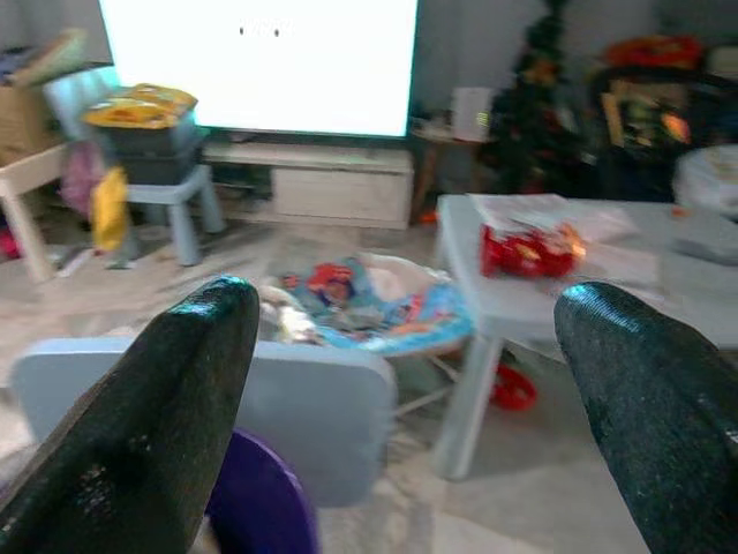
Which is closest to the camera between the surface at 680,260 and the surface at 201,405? The surface at 201,405
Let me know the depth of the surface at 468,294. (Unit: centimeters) 89 cm
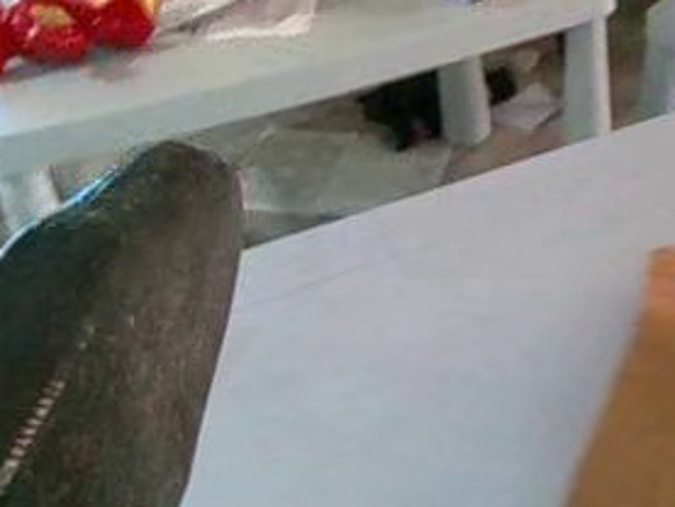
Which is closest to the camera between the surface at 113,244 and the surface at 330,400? The surface at 113,244
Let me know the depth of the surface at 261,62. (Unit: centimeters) 107 cm
